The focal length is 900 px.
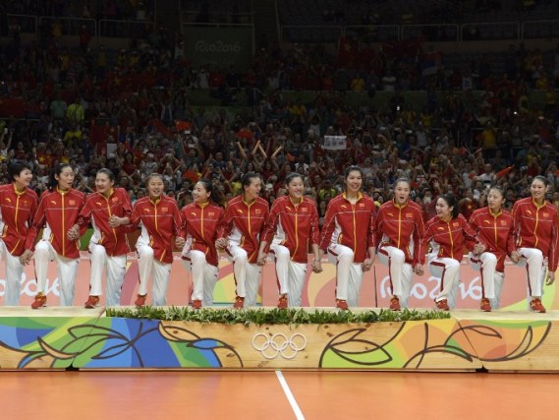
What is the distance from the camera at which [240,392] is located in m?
9.83

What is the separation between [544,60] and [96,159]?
1645 cm

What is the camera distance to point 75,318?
1090 centimetres

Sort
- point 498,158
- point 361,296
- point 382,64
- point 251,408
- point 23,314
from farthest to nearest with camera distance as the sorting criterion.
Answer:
point 382,64, point 498,158, point 361,296, point 23,314, point 251,408

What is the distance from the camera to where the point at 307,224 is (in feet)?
42.0

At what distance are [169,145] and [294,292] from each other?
11151 millimetres

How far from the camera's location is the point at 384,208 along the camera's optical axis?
42.5 feet

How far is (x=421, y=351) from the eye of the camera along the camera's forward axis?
442 inches

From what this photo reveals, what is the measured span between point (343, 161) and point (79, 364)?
548 inches

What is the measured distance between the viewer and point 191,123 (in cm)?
2572

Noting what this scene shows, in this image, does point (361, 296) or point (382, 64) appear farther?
point (382, 64)

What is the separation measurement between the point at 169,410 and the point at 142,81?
19753mm

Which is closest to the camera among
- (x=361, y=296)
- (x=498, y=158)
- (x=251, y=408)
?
(x=251, y=408)

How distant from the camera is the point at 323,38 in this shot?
31.9 metres

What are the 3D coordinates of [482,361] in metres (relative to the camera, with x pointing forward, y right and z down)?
(11.28, 2.55, 1.90)

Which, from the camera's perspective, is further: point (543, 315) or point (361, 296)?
point (361, 296)

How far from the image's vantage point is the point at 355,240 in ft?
41.8

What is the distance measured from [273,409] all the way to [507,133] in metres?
19.5

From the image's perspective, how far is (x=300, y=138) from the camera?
25.3 metres

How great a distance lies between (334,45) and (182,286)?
57.1ft

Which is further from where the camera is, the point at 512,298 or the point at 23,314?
the point at 512,298

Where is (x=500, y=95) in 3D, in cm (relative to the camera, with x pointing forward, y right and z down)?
(2869, 704, -363)

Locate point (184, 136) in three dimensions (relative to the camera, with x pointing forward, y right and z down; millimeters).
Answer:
(23889, -2540, -1964)
